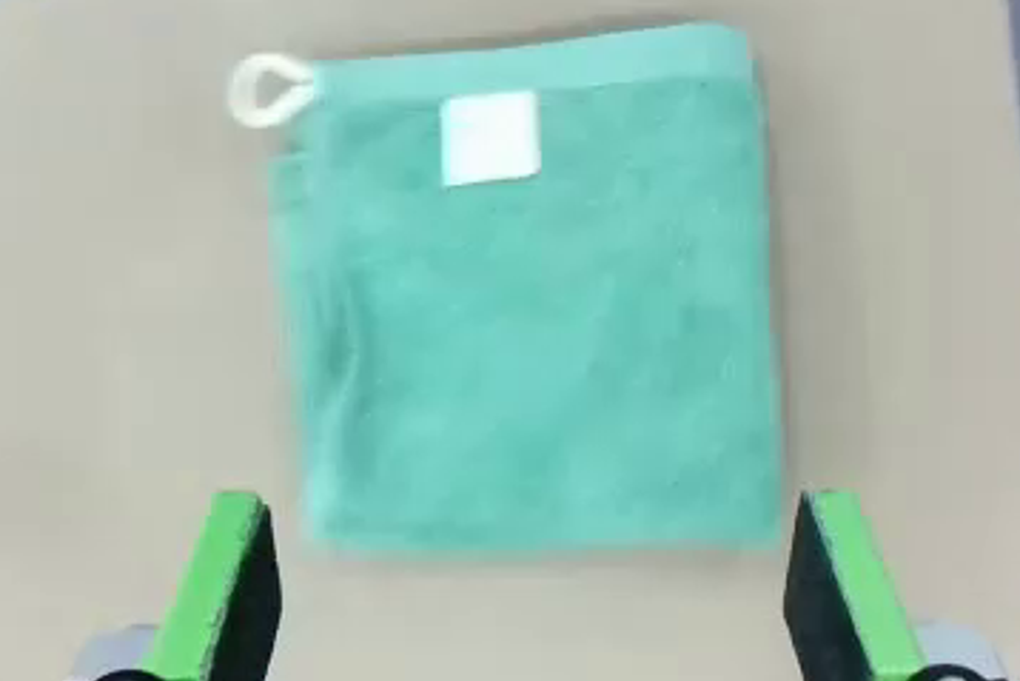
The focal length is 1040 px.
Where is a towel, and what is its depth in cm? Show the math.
Location: (539, 306)
Edges: (494, 50), (530, 550)
Size in the image = √((530 - 494)² + (550 - 50)²) = 501 px
Real size ≈ 17.7 cm
Depth = focal length · real size / size in the image = 1040 · 17.7 / 501 = 36.7 cm
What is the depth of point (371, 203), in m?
0.369
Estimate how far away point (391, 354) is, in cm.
36.2
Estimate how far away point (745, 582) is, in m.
0.365
